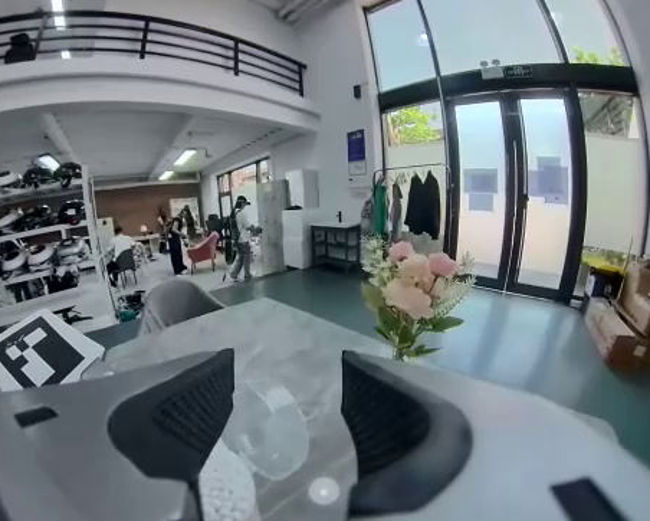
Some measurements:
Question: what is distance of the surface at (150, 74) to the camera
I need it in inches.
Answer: 51.1 in

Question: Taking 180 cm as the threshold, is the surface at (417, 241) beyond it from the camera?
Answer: yes

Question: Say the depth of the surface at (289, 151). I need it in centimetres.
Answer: 370.1 cm

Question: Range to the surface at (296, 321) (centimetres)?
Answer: 70.7 cm

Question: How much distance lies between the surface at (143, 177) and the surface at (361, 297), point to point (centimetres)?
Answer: 609.0 cm

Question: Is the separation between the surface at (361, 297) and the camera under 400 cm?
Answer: yes

